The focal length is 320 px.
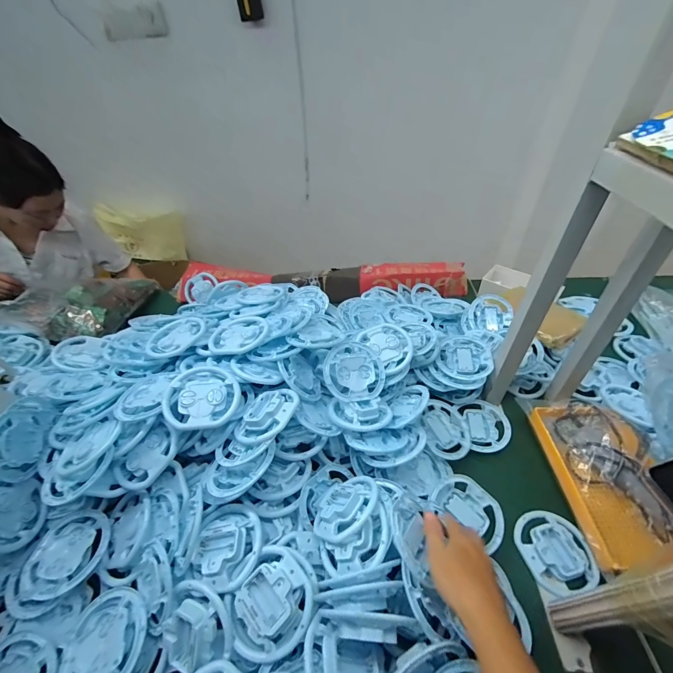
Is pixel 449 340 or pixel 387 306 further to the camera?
pixel 387 306

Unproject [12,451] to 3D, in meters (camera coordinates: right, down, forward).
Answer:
(-0.457, 0.161, 0.446)

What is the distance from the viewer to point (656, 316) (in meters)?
0.759

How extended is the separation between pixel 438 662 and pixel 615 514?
0.344 m

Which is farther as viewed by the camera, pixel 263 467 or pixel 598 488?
pixel 598 488

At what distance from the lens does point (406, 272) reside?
2.782 feet

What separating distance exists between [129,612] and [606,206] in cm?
109.0

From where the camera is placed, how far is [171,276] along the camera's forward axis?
1.488m

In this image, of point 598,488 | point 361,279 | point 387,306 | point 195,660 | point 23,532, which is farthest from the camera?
point 361,279

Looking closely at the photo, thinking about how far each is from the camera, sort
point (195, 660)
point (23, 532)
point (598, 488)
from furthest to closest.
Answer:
point (598, 488)
point (23, 532)
point (195, 660)

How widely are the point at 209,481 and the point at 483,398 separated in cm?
51.0

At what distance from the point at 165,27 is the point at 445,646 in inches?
81.98

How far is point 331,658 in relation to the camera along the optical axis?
0.333m

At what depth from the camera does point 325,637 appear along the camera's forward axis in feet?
1.156

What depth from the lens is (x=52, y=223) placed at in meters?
0.943

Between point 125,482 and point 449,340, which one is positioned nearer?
point 125,482

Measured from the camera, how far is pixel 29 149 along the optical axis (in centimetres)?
84.3

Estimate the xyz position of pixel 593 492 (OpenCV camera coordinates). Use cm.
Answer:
(40.5, 24.6, 50.0)

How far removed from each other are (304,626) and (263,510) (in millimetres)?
140

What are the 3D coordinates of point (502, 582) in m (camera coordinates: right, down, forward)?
(0.219, 0.324, 0.417)

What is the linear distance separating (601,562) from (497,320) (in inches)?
17.09

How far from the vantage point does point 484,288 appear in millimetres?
860

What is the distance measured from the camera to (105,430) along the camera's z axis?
469mm
